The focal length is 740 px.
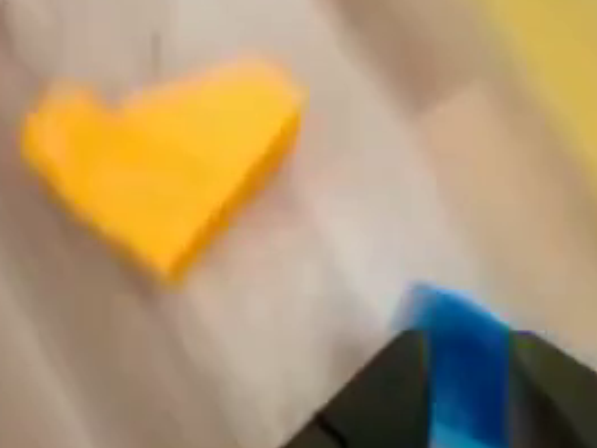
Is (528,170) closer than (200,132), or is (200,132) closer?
(200,132)

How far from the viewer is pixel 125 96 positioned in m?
0.241

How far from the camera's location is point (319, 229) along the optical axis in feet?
0.778

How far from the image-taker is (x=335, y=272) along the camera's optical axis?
0.769ft

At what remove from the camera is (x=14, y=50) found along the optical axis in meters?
0.241

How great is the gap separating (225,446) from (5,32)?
14.4 cm

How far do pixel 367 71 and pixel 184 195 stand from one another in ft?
0.282

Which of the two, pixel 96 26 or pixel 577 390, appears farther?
pixel 96 26

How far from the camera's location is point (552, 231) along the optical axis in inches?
9.69

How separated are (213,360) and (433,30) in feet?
0.448

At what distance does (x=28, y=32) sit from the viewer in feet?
0.796

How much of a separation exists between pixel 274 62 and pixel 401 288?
0.283 feet

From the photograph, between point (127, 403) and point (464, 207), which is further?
point (464, 207)

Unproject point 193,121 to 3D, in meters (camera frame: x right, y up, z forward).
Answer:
(-0.028, 0.028, 0.208)

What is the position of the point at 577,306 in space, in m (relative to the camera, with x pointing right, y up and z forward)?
(0.095, -0.028, 0.240)

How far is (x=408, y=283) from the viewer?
23.6cm

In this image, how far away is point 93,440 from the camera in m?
0.215
